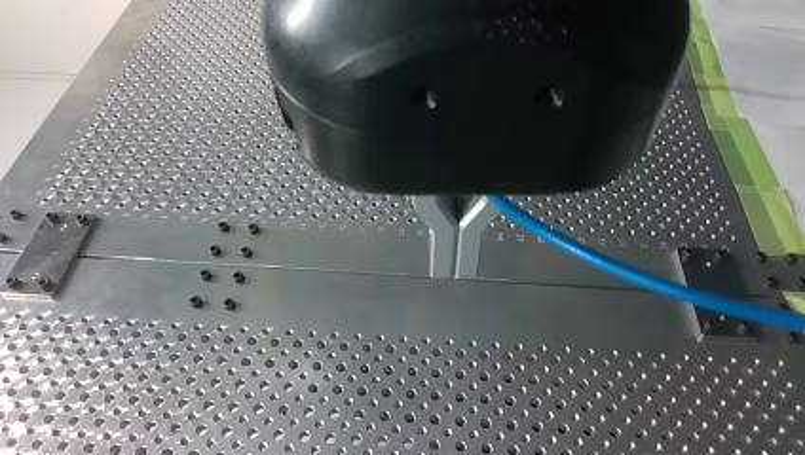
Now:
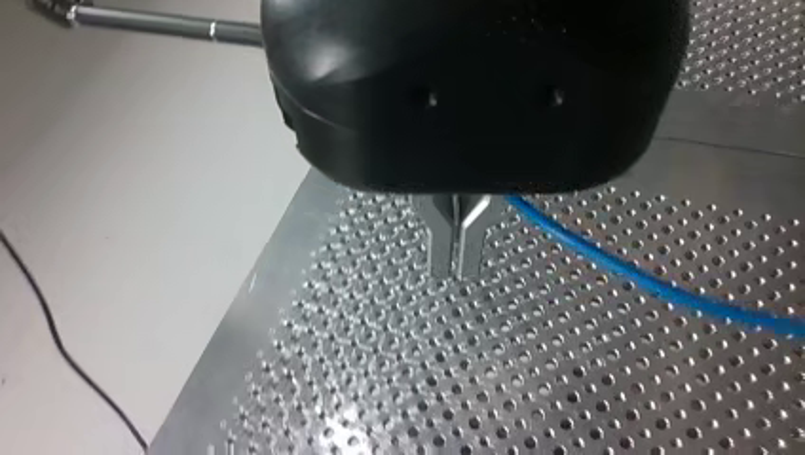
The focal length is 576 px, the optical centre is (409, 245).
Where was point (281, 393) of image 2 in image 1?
out of view
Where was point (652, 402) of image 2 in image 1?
out of view
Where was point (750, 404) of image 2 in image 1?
out of view
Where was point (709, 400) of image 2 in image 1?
out of view
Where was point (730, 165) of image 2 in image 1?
[330, 290]
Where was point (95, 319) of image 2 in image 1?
out of view
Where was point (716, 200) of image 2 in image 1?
[317, 325]
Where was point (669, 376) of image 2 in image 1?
out of view
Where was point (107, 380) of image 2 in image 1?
out of view
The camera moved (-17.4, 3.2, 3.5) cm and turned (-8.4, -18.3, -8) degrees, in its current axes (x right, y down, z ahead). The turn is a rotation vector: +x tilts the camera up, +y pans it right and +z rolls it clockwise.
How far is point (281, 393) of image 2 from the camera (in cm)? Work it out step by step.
Match in image 1: out of view, so can't triangulate
Depth ≈ 45.0 cm
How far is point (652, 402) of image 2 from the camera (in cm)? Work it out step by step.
Match in image 1: out of view, so can't triangulate
Depth ≈ 40.2 cm
